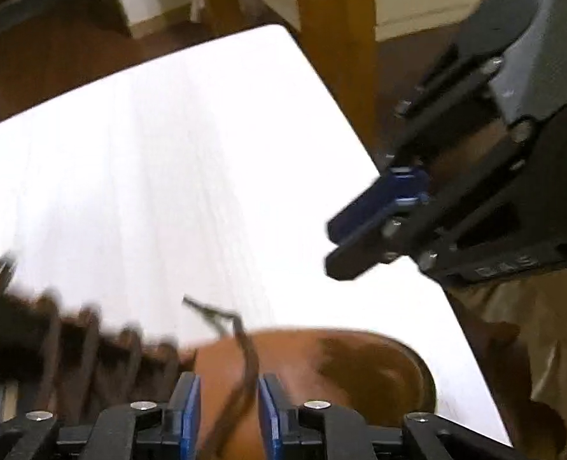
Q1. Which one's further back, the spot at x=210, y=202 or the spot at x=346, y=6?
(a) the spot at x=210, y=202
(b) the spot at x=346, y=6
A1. b

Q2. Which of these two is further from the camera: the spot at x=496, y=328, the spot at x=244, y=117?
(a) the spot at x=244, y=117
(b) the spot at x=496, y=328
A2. b

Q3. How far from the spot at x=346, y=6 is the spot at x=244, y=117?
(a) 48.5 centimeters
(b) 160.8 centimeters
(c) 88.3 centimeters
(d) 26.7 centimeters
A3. d

